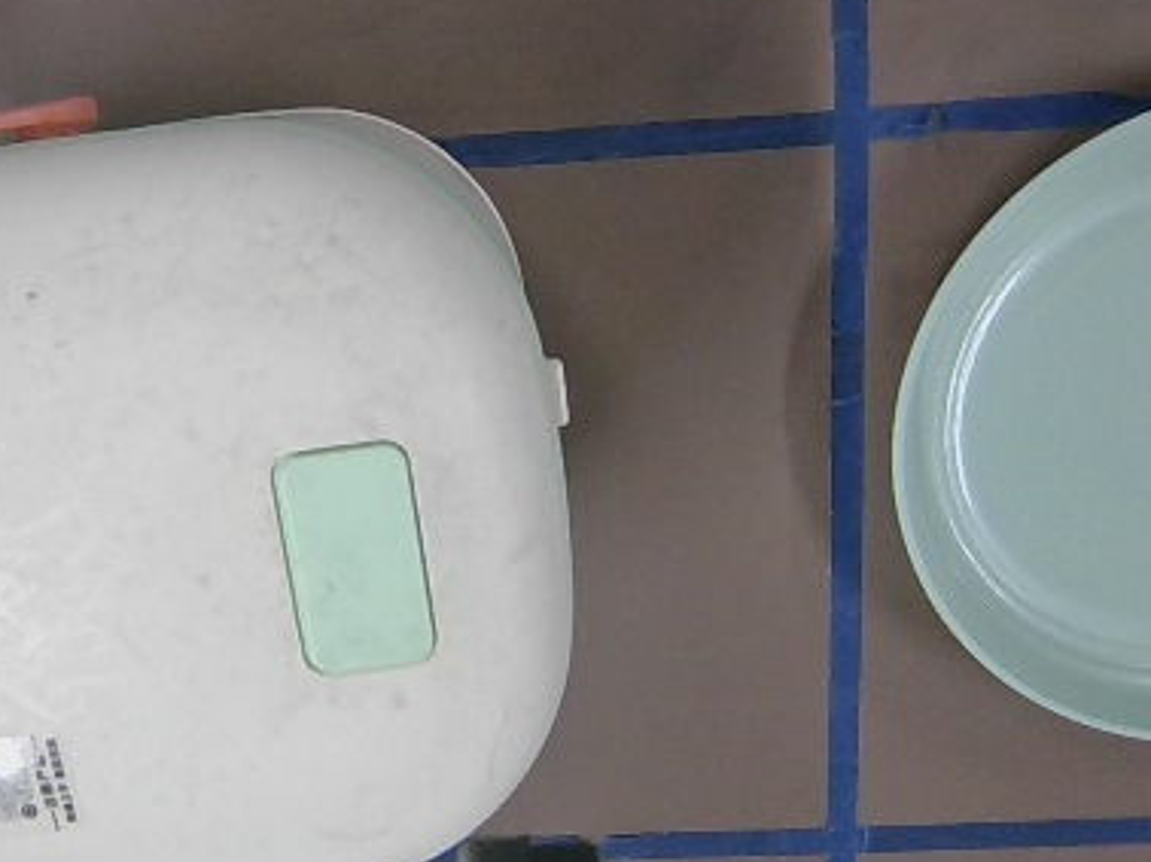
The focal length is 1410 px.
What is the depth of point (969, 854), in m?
0.482
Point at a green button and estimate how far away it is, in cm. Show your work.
Location: (348, 522)
Opposite edges: (337, 449), (371, 669)
Span in the image = √((371 − 337)² + (669 − 449)²) = 223 px
Physical span ≈ 4.4 cm
Depth = focal length × physical span / span in the image = 1410 × 4.4 / 223 = 27.8 cm
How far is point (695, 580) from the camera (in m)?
0.462
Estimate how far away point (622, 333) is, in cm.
44.2
